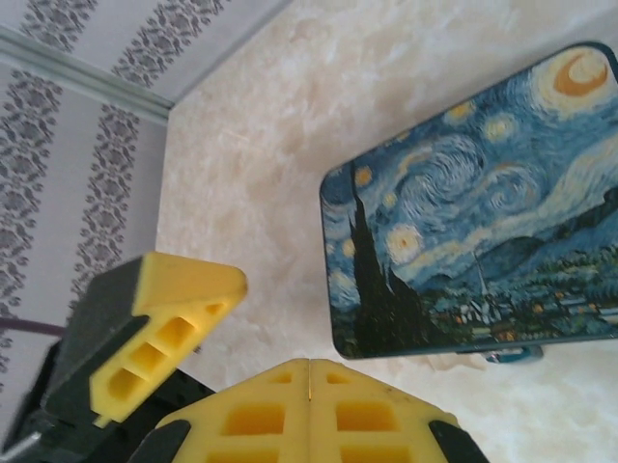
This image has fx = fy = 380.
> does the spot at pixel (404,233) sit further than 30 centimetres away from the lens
Nope.
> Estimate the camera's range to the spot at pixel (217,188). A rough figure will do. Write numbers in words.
Fifty-three centimetres.
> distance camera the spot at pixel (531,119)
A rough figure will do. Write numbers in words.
Eighteen centimetres.
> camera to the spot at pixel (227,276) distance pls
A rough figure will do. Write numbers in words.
Fourteen centimetres.
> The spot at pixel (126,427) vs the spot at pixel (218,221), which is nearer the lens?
The spot at pixel (126,427).
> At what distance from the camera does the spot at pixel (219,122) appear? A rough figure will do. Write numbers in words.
Fifty-seven centimetres.
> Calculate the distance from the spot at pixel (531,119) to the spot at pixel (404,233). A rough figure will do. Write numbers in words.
Eight centimetres.
